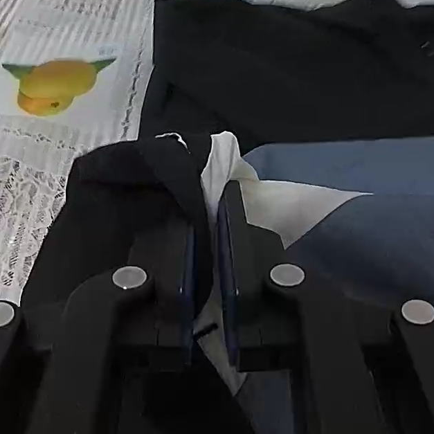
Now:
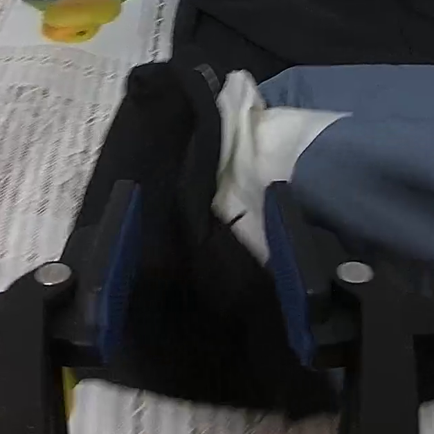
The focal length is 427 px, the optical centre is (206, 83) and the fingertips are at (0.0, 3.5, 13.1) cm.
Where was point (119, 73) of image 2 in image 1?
[89, 148]
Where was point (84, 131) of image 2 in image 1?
[52, 205]
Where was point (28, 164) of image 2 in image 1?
out of view
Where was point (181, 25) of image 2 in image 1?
[150, 101]
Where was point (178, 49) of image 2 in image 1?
[145, 127]
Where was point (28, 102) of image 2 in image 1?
[0, 174]
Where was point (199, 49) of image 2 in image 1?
[166, 126]
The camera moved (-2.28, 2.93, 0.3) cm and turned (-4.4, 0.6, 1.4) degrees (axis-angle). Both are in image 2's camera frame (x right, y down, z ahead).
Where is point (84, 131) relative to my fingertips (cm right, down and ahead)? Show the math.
Match in image 1: (52, 205)
Lens distortion: too large to triangulate
Depth: about 23.2 cm
Right of the camera: about -6.8 cm
Down from the camera: about 2.7 cm
Offset = (right, down, depth) - fingertips = (-6.8, 2.7, 23.2) - (0.0, 3.5, 13.1) = (-6.8, -0.8, 10.1) cm
Would closing now pinch that exact spot? no
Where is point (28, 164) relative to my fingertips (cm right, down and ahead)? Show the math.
Match in image 1: out of view, so can't triangulate
Depth: about 21.1 cm
Right of the camera: about -9.5 cm
Down from the camera: about 4.3 cm
Offset = (right, down, depth) - fingertips = (-9.5, 4.3, 21.1) - (0.0, 3.5, 13.1) = (-9.5, 0.8, 8.0) cm
Would closing now pinch that exact spot? no
